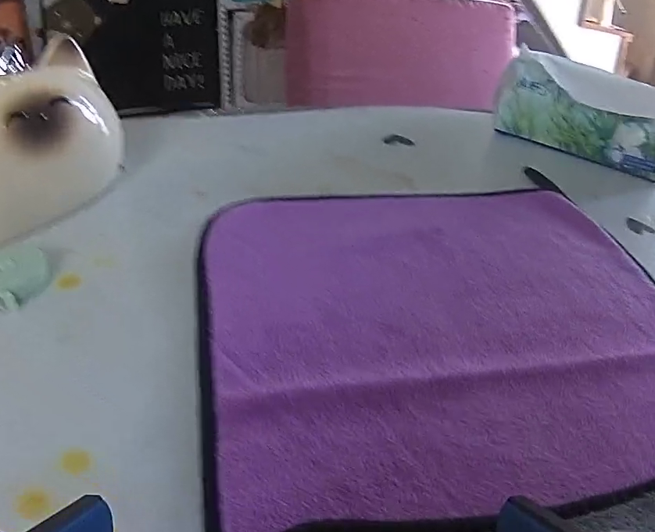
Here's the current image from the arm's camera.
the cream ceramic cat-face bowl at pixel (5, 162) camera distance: 33.3 centimeters.
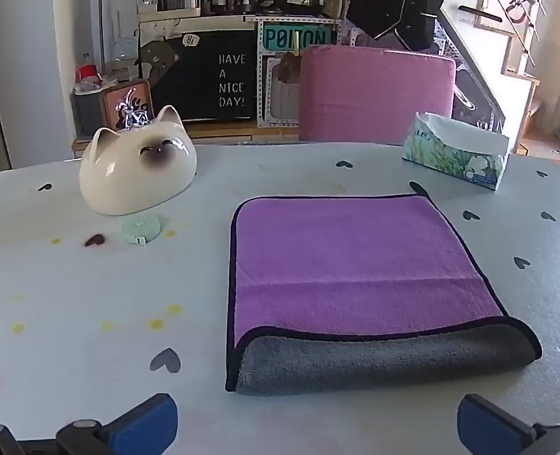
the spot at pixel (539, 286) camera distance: 45.4 centimeters.
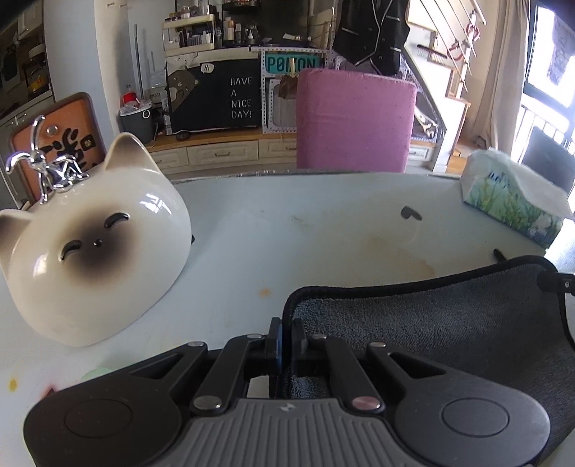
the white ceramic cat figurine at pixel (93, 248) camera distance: 13.3 centimeters.
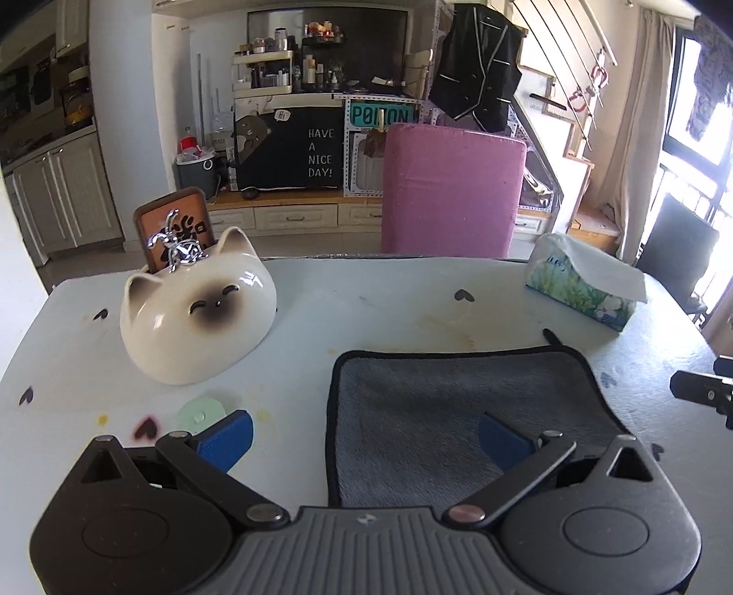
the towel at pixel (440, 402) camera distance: 30.7 centimeters.
